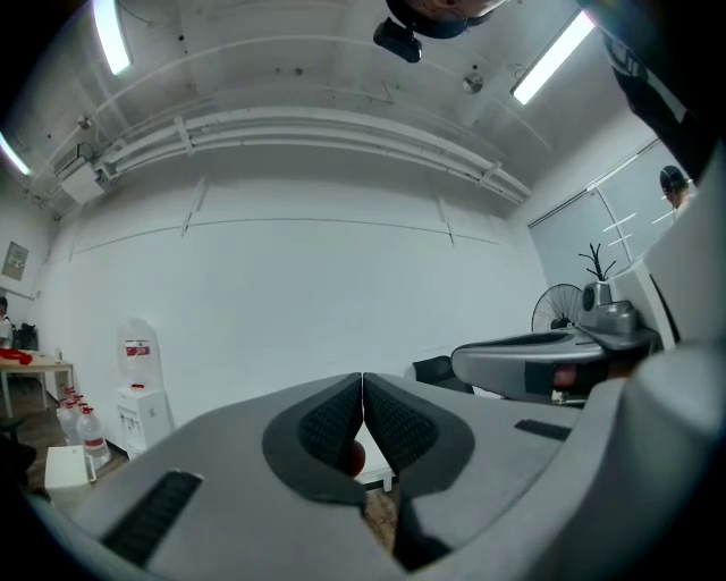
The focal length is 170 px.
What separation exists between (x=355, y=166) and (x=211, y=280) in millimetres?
1806

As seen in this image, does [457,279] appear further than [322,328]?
Yes

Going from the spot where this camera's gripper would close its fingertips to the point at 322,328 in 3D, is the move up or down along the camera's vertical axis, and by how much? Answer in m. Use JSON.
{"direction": "down", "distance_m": 0.212}

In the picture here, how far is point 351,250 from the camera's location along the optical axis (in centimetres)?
134.9

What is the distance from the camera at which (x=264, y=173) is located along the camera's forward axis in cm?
140.6

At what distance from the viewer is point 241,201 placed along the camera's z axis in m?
1.264

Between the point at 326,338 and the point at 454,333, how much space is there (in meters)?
1.067

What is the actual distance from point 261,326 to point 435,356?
130.8 centimetres

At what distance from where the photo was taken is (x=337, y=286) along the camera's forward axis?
124.3cm

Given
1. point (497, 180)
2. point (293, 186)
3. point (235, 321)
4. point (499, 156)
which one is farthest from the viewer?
point (499, 156)

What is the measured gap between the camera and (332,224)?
4.531ft

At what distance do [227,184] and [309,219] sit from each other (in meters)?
0.997

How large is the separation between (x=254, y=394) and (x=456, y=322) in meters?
1.655

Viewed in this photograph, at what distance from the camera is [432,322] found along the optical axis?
1332 mm

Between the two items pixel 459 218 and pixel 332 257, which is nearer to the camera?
pixel 332 257

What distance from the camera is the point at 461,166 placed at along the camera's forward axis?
4.666 ft

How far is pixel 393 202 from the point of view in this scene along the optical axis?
1.623m

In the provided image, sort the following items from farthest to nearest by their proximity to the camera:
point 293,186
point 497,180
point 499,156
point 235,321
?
point 499,156 > point 497,180 > point 293,186 > point 235,321

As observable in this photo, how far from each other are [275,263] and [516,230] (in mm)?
3094

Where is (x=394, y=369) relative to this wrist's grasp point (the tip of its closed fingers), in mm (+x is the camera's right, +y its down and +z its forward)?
(231, 523, 1050)

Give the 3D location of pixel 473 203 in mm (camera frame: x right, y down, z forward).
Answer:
(1572, -1206, 2000)

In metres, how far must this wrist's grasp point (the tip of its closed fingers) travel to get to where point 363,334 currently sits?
1.110

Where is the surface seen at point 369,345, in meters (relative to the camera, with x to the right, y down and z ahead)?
(0.057, 0.395, 1.174)

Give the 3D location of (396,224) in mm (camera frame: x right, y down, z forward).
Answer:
(330, -614, 1525)

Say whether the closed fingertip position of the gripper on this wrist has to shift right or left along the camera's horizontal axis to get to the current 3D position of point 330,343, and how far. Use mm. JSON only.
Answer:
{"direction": "left", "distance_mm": 214}

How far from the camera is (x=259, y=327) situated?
1.042 metres

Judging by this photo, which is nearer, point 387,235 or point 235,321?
point 235,321
